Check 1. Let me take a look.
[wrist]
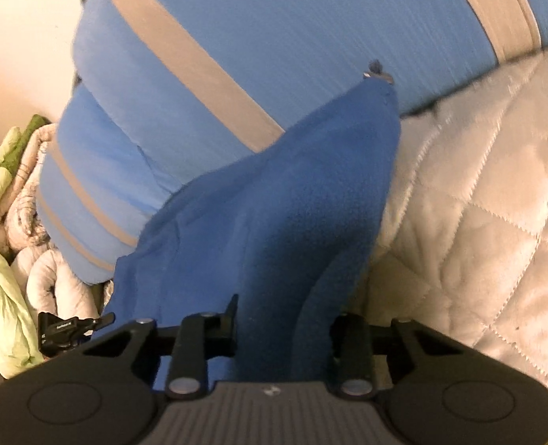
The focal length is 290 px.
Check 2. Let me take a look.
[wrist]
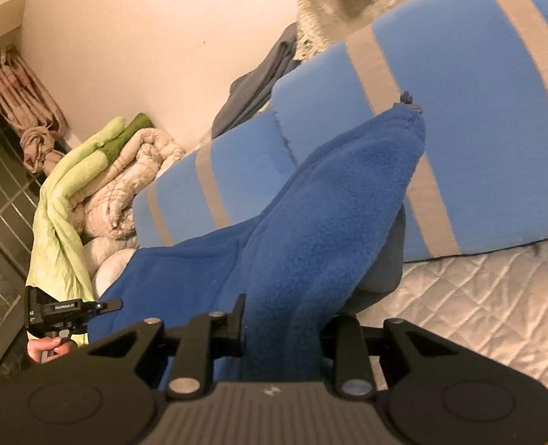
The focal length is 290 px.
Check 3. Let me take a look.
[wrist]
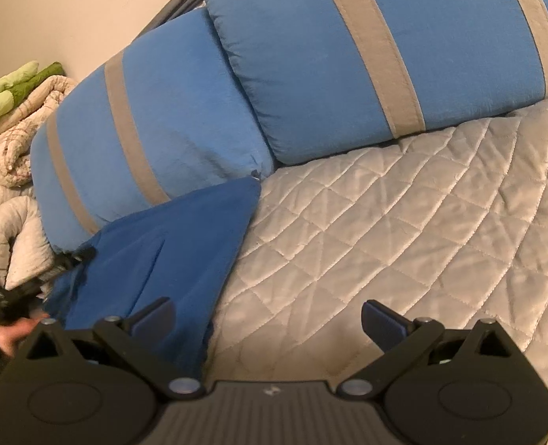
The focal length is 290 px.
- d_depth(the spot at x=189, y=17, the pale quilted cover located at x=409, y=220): 13 centimeters
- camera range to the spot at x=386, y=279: 21 centimeters
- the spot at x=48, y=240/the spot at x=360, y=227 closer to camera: the spot at x=360, y=227
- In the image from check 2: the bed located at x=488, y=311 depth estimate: 27 centimeters
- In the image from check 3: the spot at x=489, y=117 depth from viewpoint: 27 centimeters
